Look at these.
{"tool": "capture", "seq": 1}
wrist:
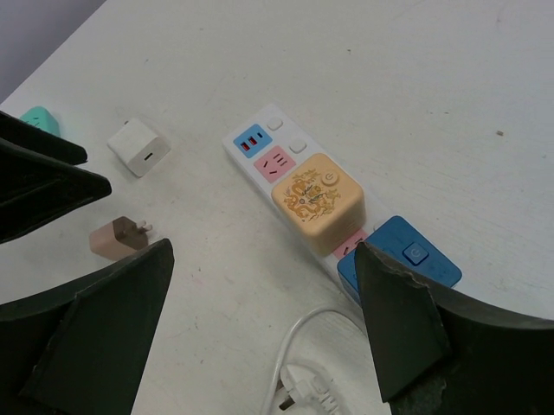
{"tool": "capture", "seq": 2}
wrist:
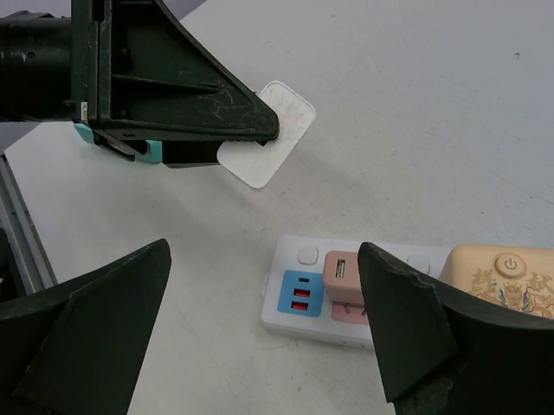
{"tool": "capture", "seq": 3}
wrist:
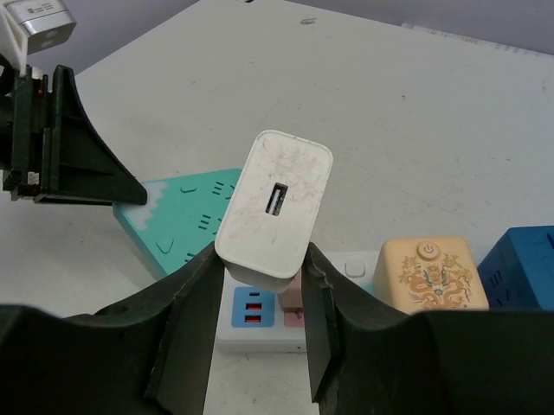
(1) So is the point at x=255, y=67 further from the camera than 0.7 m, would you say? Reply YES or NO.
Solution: NO
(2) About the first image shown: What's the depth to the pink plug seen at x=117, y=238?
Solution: about 0.351 m
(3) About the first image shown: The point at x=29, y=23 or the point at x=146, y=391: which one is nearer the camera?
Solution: the point at x=146, y=391
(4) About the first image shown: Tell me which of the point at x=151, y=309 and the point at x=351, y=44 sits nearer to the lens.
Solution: the point at x=151, y=309
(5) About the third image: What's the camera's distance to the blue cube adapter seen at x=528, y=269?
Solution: about 0.205 m
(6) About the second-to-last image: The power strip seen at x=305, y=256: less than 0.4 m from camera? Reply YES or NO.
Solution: YES
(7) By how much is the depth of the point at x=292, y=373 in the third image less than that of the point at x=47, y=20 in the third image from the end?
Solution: 0.350 m
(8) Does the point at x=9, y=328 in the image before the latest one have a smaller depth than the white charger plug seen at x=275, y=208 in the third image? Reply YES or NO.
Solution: YES
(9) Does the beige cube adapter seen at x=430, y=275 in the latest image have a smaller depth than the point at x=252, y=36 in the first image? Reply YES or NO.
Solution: YES
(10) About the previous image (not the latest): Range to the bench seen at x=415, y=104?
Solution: about 0.365 m
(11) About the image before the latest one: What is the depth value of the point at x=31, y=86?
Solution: about 0.182 m
